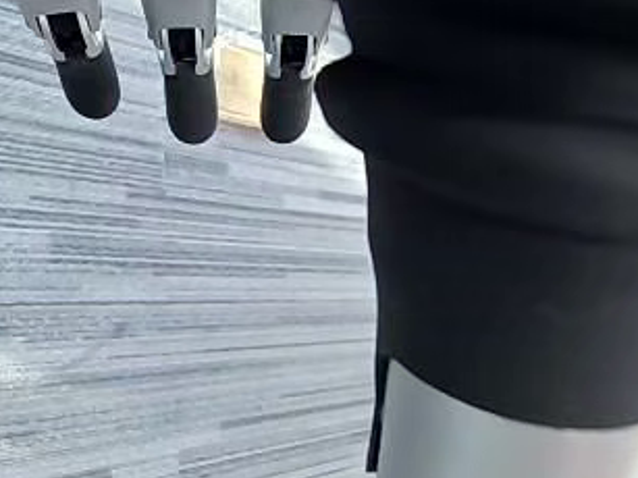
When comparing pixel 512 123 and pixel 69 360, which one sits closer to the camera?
pixel 512 123

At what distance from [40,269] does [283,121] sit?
1.683 ft

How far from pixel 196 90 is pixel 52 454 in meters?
0.55

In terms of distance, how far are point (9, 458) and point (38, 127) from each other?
0.31 meters

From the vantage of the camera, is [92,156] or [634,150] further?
[92,156]

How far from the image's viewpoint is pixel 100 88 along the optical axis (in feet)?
0.56

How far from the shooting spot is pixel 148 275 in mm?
691

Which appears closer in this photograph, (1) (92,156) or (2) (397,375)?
(2) (397,375)

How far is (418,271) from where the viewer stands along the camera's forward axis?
0.06m

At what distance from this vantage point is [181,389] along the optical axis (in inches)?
27.89

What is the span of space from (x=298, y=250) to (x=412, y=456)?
772mm

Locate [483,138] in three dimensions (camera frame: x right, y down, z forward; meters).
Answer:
(0.014, -0.008, 0.052)

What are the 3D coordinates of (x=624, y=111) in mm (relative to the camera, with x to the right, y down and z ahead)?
(24, -10, 50)

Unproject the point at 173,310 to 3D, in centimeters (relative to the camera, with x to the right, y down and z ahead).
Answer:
(-16.4, 8.1, 70.9)

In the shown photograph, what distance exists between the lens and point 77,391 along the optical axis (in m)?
0.63

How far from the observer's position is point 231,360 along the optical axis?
755mm

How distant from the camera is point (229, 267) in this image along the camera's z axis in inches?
30.00

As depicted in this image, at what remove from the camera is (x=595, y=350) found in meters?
0.06

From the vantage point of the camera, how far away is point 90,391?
640 millimetres

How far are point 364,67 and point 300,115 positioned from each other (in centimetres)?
11.8

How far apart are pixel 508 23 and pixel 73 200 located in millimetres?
647
